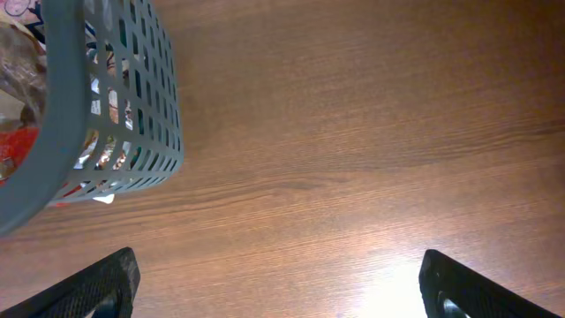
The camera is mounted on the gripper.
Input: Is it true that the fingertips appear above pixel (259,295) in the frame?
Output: yes
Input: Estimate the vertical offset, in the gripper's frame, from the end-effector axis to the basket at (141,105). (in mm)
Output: up: 10 millimeters
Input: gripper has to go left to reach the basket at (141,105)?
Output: yes
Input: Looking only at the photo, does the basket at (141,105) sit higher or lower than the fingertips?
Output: higher
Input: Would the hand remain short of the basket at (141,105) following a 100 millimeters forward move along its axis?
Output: yes
